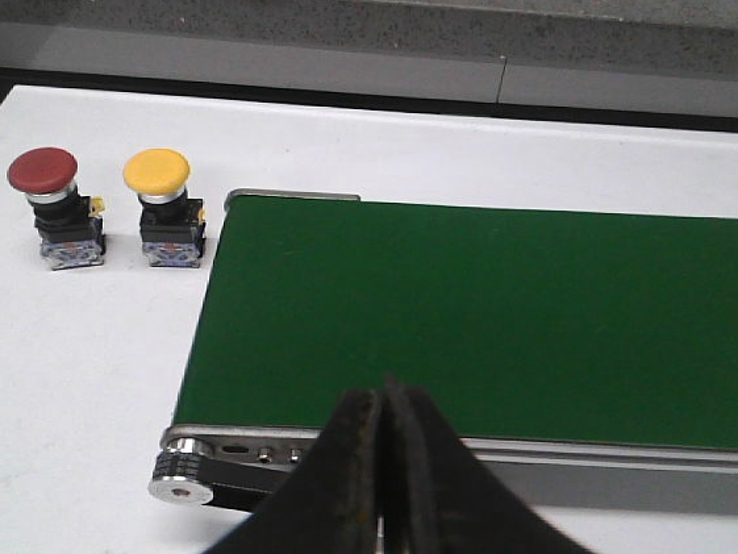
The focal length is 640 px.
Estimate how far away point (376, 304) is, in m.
0.34
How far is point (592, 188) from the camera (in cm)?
50.2
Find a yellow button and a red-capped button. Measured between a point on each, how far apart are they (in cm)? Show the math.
Yellow button: at (154, 173), depth ≈ 38.3 cm
Red-capped button: at (45, 170), depth ≈ 37.8 cm
Difference across the image ≈ 6.1 cm
Depth difference = 38.3 − 37.8 = 0.5 cm
Total distance = √(difference across the image² + depth difference²) = √(6.1² + 0.5²) = 6.1 cm
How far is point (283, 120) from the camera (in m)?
0.54
